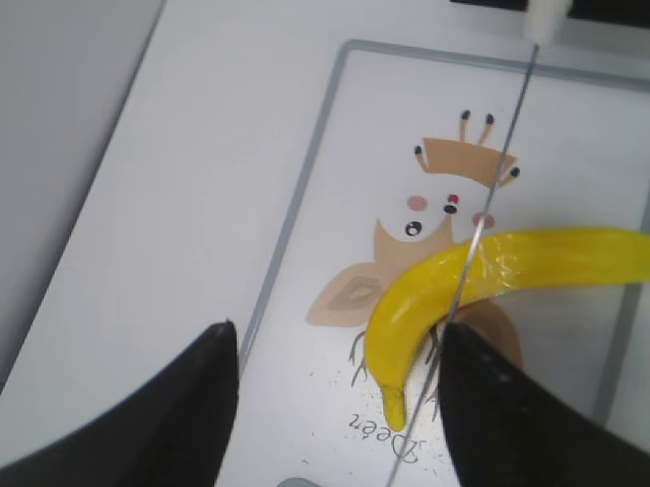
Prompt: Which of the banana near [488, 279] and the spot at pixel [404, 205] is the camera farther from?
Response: the spot at pixel [404, 205]

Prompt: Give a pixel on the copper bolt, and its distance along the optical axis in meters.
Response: not in this picture

